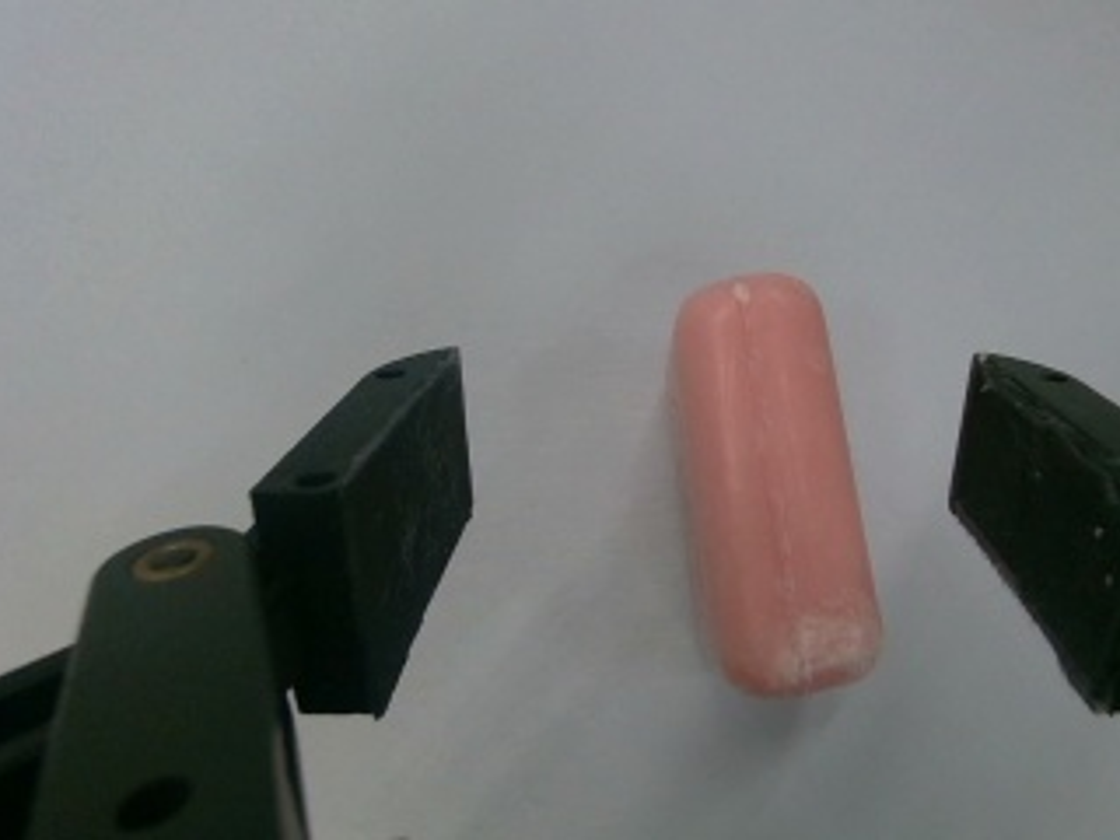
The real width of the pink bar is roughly 1.2 inches.
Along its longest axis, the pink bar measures 2.9 inches.
